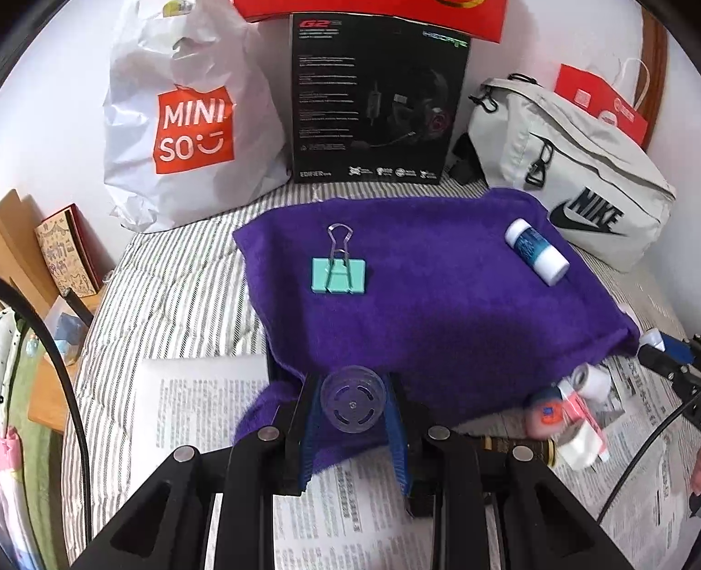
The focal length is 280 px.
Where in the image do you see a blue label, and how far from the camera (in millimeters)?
[537,252], 247 millimeters

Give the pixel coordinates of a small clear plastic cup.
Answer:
[353, 404]

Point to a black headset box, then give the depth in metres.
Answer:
(375, 100), 0.285 metres

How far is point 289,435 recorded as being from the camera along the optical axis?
0.240 feet

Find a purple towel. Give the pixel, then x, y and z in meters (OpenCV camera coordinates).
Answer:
(448,311), at (0.081, 0.021, 0.222)

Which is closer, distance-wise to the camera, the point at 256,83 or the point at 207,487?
the point at 207,487

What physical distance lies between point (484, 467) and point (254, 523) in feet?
0.201

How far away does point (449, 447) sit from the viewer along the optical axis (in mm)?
64

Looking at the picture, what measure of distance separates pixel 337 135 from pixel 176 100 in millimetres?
196

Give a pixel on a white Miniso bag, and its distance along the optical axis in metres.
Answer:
(187, 119), 0.196 metres

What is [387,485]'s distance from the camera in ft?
0.448

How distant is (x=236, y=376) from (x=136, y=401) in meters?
0.089

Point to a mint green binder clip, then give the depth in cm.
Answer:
(339, 274), 22.6 cm

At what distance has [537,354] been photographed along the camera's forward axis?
0.195 meters

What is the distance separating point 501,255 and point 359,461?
250mm

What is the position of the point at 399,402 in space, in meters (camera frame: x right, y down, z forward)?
(0.018, 0.041, 0.092)

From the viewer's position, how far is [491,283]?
0.247 meters

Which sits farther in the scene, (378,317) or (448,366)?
(378,317)

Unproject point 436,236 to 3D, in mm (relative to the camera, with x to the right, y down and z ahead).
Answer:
(92, -53, 288)

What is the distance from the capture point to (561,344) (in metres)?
0.201

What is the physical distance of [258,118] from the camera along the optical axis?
243 mm

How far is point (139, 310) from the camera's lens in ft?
0.706

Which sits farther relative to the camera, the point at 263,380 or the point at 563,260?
the point at 563,260
